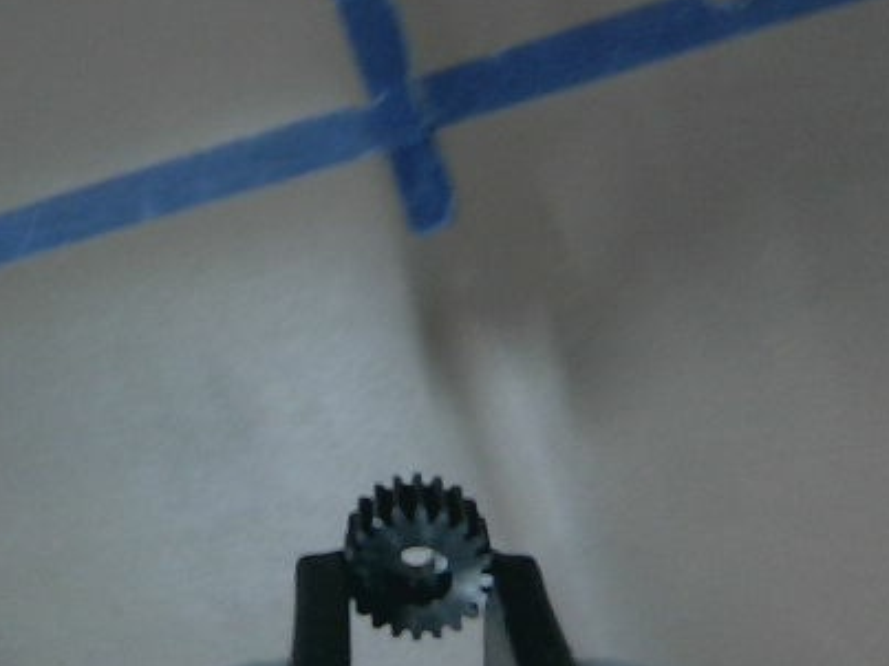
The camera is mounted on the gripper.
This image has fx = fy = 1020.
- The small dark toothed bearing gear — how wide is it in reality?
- about 2.1 centimeters
